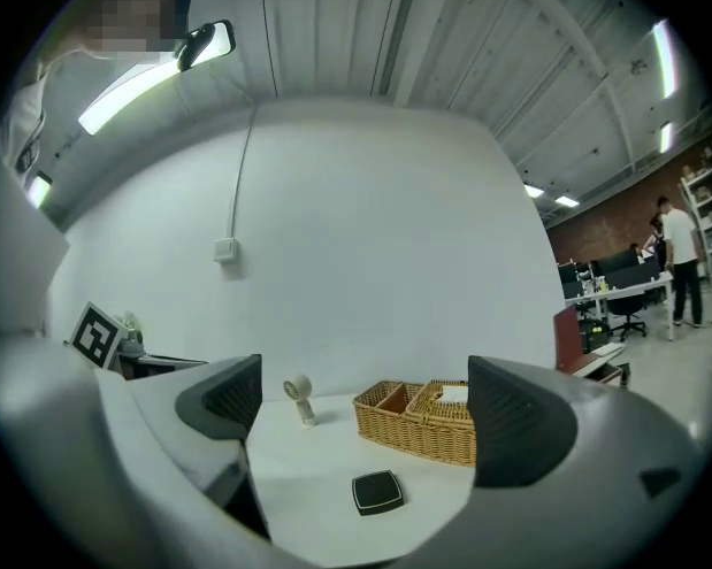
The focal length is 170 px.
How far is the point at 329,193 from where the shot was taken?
0.722 meters

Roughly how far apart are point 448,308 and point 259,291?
0.764 m

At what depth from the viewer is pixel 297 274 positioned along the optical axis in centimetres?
64.1

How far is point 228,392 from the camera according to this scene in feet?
0.168

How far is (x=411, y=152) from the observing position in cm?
84.5

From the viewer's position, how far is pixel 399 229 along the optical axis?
28.67 inches

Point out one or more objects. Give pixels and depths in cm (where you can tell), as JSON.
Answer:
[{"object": "box", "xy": [420, 423], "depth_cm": 24.3}, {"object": "compact", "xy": [377, 492]}]

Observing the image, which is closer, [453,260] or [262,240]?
[262,240]

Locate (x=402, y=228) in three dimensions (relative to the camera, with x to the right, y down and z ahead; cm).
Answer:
(20.3, -24.9, 73.0)

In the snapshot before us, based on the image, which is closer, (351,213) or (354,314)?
(354,314)

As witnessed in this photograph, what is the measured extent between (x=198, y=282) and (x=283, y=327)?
42.7cm

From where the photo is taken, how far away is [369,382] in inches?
23.41

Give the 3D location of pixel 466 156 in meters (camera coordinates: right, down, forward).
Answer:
(0.777, -0.895, 0.924)

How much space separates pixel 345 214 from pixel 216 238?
57.6cm

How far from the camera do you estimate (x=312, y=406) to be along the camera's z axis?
498mm

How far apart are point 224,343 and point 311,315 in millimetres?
359

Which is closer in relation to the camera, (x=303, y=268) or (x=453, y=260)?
(x=303, y=268)

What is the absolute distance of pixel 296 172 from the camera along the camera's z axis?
725 mm
